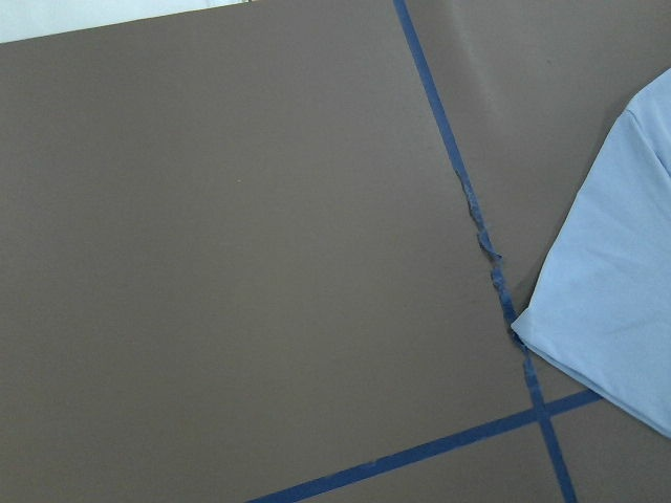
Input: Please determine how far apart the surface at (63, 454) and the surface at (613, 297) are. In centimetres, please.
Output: about 43 centimetres
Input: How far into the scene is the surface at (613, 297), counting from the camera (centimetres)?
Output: about 40 centimetres
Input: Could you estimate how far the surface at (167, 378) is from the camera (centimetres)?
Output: about 35 centimetres
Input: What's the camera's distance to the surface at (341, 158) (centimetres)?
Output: about 41 centimetres
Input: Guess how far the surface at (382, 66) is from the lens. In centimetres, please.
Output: about 43 centimetres
